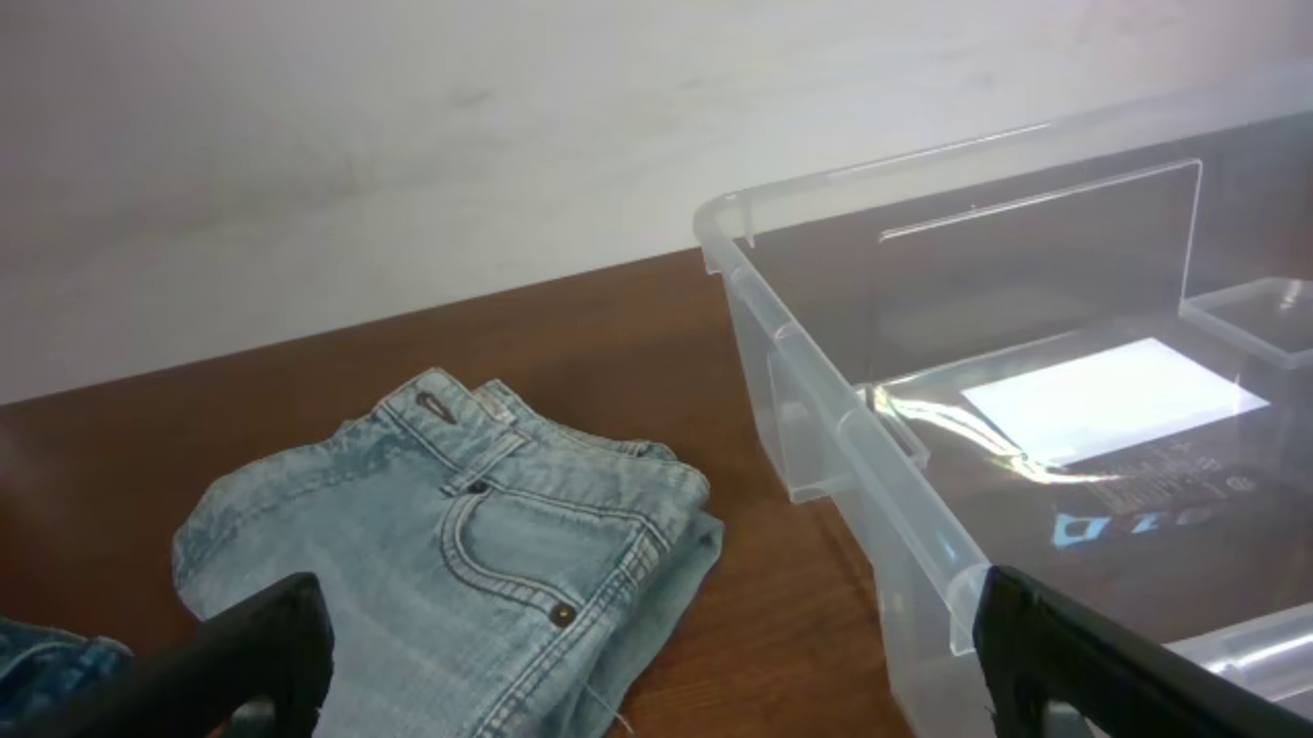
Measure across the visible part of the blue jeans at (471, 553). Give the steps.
Physical span ≈ 25.6 cm
Opposite edges: (175, 553), (717, 553)
Span in the image = 717 − 175 = 542 px
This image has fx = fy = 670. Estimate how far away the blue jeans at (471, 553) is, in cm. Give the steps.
Distance from the camera = focal length × physical span ÷ span in the image = 670 × 25.6 ÷ 542 = 31.6 cm
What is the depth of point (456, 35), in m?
0.520
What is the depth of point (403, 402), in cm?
36.9
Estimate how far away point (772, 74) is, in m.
0.572
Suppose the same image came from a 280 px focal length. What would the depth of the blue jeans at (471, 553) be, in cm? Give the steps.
Distance from the camera = focal length × physical span ÷ span in the image = 280 × 25.6 ÷ 542 = 13.2 cm
